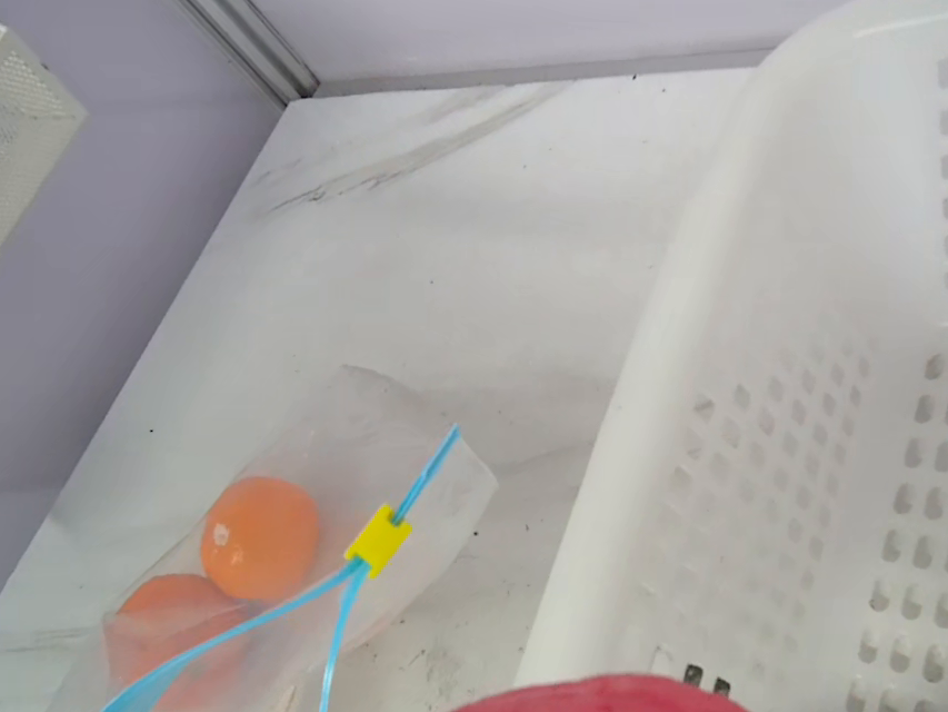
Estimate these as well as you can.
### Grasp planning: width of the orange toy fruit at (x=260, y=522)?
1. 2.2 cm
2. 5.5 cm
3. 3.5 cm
2

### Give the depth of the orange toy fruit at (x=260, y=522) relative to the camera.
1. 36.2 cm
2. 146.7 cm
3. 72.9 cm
1

